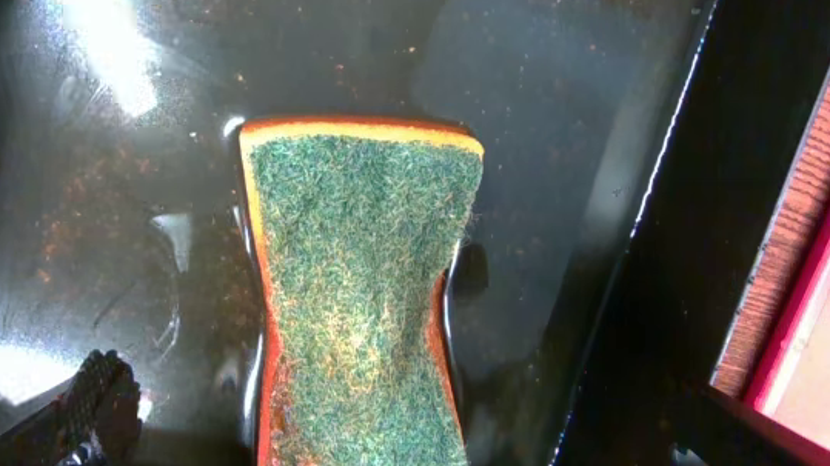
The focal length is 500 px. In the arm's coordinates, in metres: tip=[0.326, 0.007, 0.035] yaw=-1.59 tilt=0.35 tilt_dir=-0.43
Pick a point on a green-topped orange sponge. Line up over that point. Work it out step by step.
Green-topped orange sponge: at (361, 285)
Spot straight below the gripper: (367, 338)
Offset right in the picture ≈ -0.001 m
Offset up in the picture ≈ 0.013 m
Picture right, in the arm's axes = (cos(yaw), sin(yaw)) = (cos(-1.59), sin(-1.59)) = (-0.019, -1.000)
Picture up, in the arm's axes = (-sin(yaw), cos(yaw)) = (1.000, -0.019)
Move = offset right × picture right + offset up × picture up = -0.001 × (-0.019, -1.000) + 0.013 × (1.000, -0.019) = (0.013, 0.001) m
Target = tip + move = (0.326, 0.007) + (0.013, 0.001) = (0.339, 0.008) m
Length of the move = √(0.013² + 0.001²) = 0.013 m
Lined up before the move (within 0.02 m)? 0.013 < 0.02, so yes
